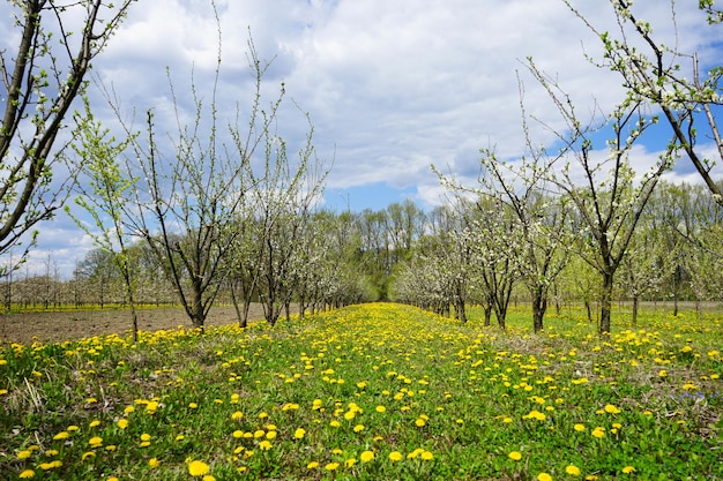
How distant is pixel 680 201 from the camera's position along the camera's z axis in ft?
129

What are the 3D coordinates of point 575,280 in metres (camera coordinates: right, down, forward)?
(15.08, 2.85, 27.48)

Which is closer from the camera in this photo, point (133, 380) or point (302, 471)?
point (302, 471)

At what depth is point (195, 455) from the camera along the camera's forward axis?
14.5 ft

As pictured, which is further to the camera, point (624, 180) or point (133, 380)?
point (624, 180)

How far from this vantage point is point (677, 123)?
13.5 feet

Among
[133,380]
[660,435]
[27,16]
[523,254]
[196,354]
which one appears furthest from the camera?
[523,254]

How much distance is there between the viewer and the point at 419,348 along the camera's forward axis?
34.2 feet

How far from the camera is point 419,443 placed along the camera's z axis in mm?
4625

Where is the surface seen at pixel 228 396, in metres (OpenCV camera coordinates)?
(-2.09, 2.45, 6.12)

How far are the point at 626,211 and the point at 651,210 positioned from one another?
26.0 meters

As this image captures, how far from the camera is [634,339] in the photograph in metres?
7.65

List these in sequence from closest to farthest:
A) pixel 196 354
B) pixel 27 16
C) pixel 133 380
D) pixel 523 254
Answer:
pixel 27 16
pixel 133 380
pixel 196 354
pixel 523 254

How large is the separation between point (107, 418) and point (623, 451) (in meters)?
6.02

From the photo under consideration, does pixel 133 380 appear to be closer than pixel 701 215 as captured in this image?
Yes

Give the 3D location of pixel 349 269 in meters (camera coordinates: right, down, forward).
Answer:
(-1.18, 2.81, 37.94)

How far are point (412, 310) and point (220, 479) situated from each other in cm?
3774

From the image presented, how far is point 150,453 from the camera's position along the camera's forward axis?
173 inches

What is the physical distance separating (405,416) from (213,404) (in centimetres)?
281

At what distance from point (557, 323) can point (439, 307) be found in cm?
1053

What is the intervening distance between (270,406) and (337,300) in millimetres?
40684

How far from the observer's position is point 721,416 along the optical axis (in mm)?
4508

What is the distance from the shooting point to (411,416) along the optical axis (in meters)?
5.32
